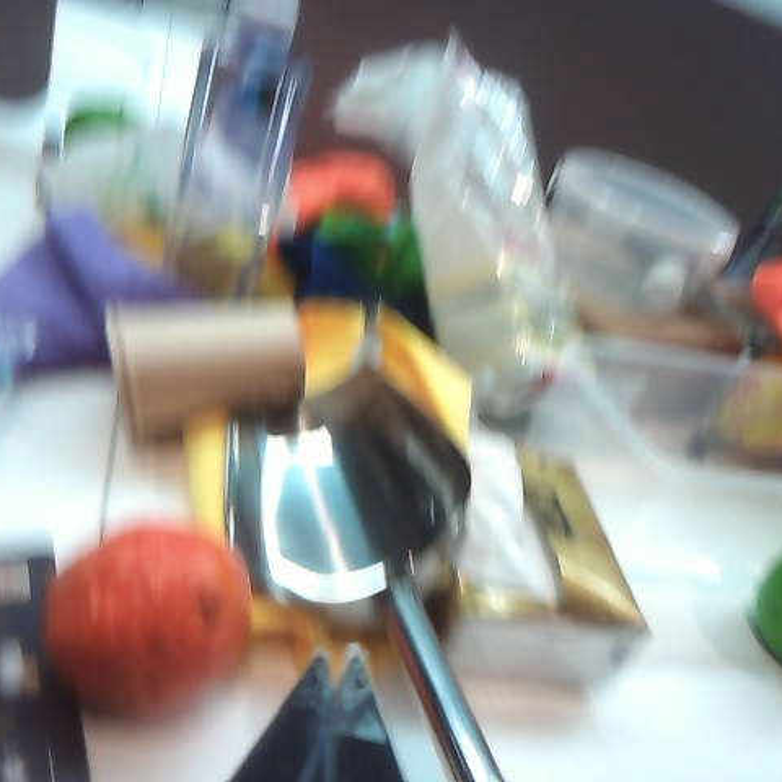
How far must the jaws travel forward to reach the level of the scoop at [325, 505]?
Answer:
~21.9 centimeters.
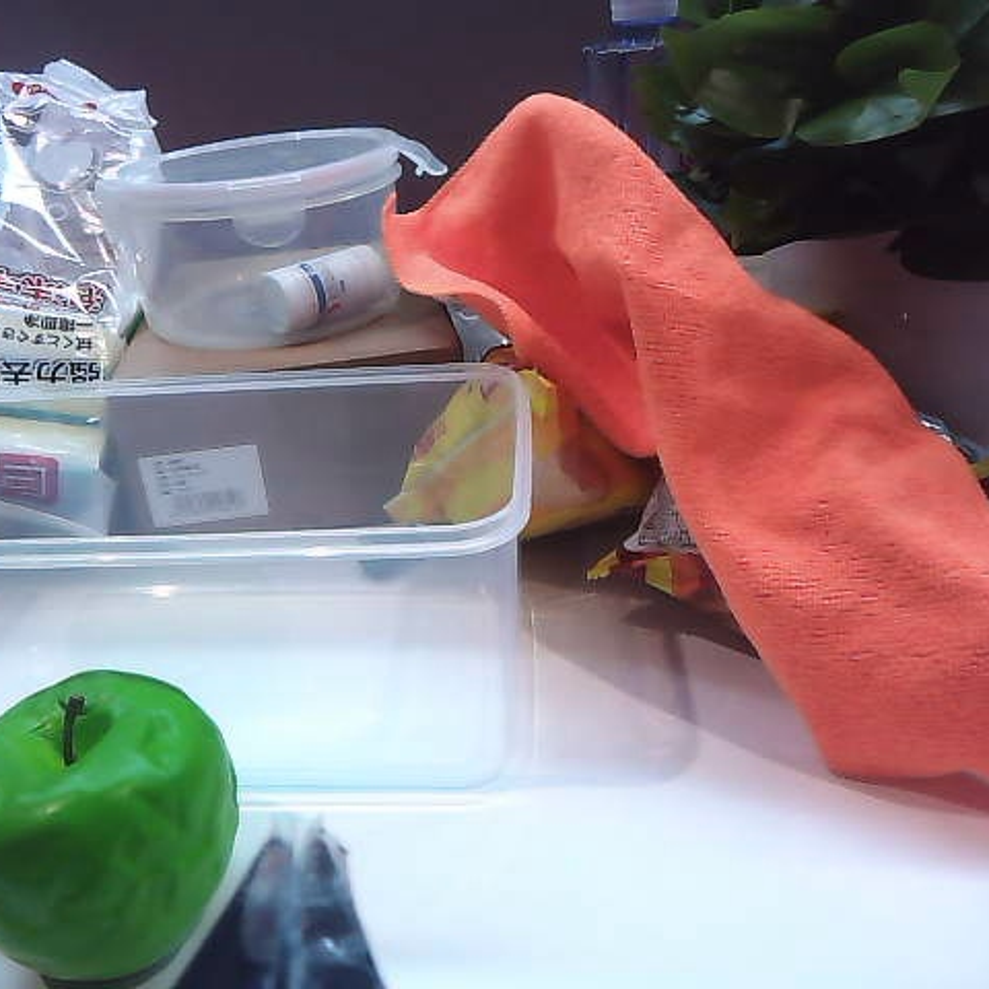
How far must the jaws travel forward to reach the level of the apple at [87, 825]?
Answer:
~9.7 centimeters.
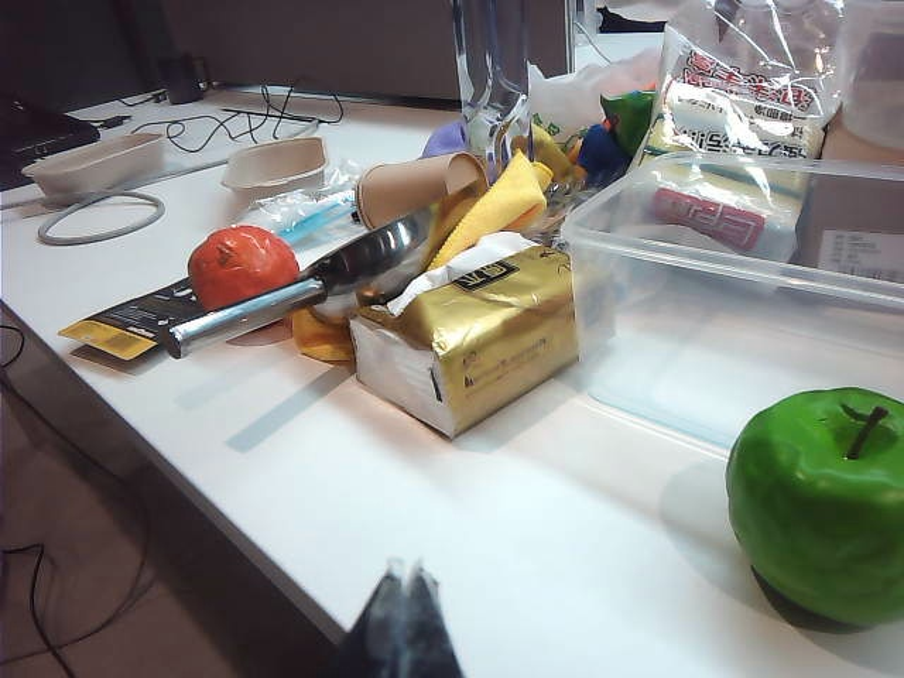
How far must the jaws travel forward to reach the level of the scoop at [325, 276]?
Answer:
~30.7 centimeters.
